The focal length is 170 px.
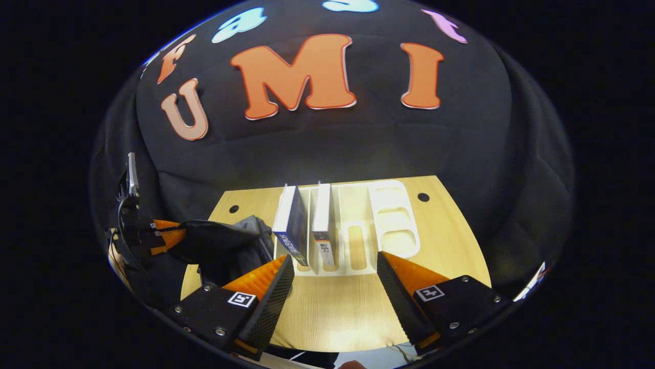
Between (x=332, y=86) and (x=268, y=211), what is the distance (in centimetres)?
57.9

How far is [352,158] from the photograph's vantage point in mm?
620

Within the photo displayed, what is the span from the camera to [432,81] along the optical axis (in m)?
0.325

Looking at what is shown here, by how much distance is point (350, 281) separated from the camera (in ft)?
1.278

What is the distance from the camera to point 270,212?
646 millimetres

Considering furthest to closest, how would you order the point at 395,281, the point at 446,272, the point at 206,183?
1. the point at 206,183
2. the point at 446,272
3. the point at 395,281

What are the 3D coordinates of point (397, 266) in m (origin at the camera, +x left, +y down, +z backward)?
(-0.055, 0.070, -0.108)

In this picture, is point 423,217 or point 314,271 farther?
point 423,217

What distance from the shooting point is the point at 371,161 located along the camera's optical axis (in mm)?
633

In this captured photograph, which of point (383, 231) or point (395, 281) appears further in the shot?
point (383, 231)

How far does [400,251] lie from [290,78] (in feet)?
1.900

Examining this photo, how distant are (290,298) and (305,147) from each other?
565 millimetres

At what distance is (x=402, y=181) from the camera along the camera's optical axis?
69.2 centimetres

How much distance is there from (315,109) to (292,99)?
8.0 centimetres

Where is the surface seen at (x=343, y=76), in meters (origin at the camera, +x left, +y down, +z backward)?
(-0.042, -0.354, -0.352)

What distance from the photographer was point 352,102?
426 mm

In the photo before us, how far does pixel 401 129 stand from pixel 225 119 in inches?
24.65

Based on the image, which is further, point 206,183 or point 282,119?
point 206,183

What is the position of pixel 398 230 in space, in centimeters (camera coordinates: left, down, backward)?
(-16.9, 11.4, -35.4)

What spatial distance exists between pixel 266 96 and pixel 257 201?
51.7cm

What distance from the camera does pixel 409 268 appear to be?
0.100 m

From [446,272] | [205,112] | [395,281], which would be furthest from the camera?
[205,112]

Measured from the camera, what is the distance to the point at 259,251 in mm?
462
